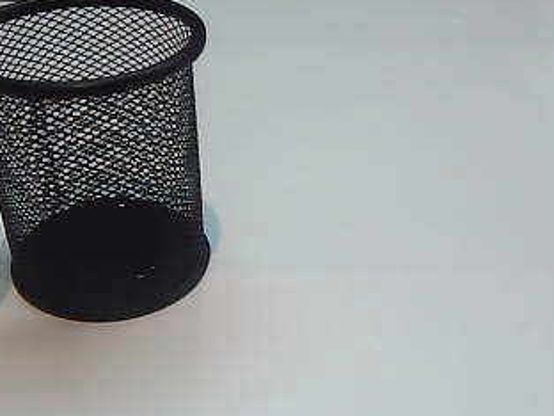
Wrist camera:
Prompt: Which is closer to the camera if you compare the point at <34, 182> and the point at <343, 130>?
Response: point at <34, 182>

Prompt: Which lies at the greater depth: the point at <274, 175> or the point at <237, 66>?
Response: point at <237, 66>

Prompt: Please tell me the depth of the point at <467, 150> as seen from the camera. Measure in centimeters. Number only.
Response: 42.7

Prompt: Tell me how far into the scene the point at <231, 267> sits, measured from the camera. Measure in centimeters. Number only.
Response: 33.9

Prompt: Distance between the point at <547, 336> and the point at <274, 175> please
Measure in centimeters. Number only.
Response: 15.7

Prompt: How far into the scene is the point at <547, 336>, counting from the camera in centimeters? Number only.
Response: 30.5

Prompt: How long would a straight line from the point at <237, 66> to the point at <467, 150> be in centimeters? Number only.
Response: 16.1

